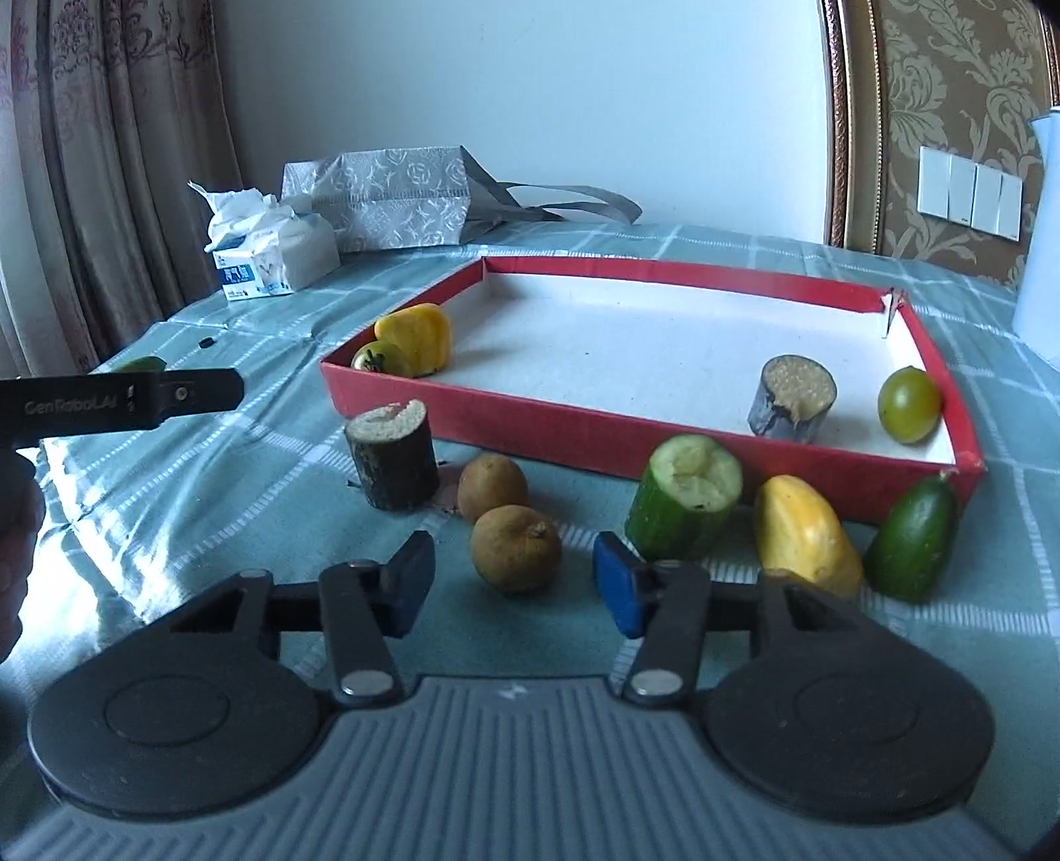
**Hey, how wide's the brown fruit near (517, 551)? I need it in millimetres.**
30mm

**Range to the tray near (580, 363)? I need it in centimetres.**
28.0cm

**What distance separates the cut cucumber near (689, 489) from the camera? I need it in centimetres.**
14.7cm

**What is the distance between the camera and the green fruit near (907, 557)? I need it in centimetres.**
11.9cm

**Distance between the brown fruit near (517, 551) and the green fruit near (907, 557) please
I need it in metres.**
0.132m

